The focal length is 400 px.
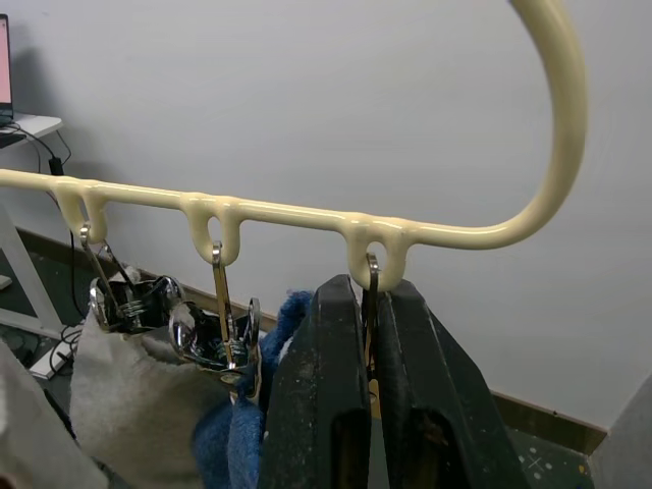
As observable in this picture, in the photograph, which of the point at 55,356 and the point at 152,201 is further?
the point at 55,356

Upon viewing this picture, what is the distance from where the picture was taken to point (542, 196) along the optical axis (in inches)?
2.84

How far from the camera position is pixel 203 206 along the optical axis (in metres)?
0.094

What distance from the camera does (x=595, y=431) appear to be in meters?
0.889

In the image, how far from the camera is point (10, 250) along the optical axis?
96.0 centimetres

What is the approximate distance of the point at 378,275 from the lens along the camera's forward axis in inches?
3.39

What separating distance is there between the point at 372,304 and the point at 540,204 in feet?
0.125

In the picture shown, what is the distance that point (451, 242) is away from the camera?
3.15 inches

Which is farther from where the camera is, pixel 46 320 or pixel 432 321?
pixel 46 320

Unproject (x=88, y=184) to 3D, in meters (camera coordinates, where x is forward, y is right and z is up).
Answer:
(0.100, -0.061, 0.015)

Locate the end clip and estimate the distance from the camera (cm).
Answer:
(372,276), 8.6 cm

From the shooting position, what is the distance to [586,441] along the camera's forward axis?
90.9 cm

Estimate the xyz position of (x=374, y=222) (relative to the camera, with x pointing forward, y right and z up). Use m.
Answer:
(0.085, 0.010, 0.004)

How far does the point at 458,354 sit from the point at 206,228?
0.064 meters

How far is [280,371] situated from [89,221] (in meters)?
0.072

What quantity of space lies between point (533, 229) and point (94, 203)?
103 mm

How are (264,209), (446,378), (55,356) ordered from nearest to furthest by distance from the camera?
(446,378) < (264,209) < (55,356)

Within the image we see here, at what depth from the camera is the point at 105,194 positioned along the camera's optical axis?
0.330 feet
